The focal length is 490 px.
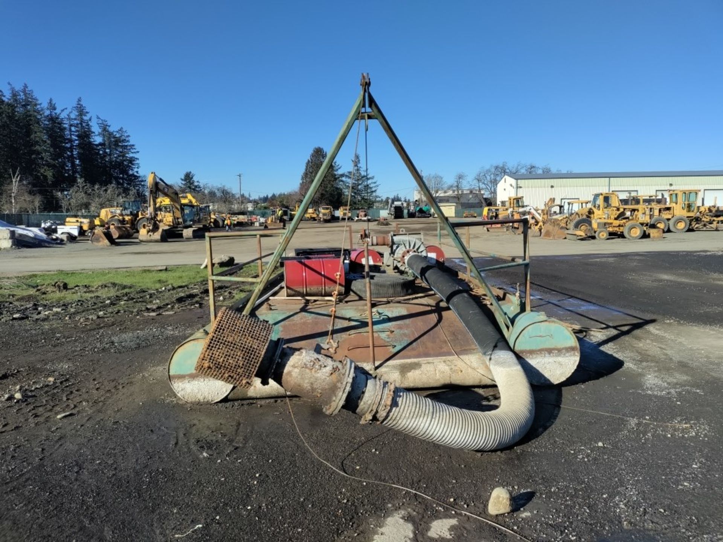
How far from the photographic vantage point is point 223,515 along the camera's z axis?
2.85 metres

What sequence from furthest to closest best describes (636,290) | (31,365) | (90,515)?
(636,290) → (31,365) → (90,515)

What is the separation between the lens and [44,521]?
284 centimetres

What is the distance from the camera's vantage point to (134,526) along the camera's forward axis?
2781 mm

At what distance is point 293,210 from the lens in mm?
68875

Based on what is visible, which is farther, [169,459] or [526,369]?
[526,369]

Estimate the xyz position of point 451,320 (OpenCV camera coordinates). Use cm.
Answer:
(102, 56, 557)

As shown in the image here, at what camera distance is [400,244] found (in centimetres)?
875

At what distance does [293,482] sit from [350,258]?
4.89 m

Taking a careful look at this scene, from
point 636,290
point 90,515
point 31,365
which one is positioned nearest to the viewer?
point 90,515

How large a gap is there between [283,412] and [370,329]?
1.04 m

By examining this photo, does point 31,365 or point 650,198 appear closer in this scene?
point 31,365

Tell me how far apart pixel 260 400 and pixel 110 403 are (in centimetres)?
150

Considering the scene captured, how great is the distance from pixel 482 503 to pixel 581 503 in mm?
588

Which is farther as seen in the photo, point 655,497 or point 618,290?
point 618,290

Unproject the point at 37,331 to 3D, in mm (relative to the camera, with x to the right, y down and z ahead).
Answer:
(-5053, 941, 7652)

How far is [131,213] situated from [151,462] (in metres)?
37.5

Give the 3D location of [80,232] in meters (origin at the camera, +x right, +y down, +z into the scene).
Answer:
(-20.18, -2.77, 35.31)

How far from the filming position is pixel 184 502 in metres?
3.00

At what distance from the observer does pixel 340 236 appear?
27562 millimetres

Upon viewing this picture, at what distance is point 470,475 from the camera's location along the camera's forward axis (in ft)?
10.5

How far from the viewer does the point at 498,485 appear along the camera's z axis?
3082 millimetres

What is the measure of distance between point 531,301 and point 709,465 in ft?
20.3
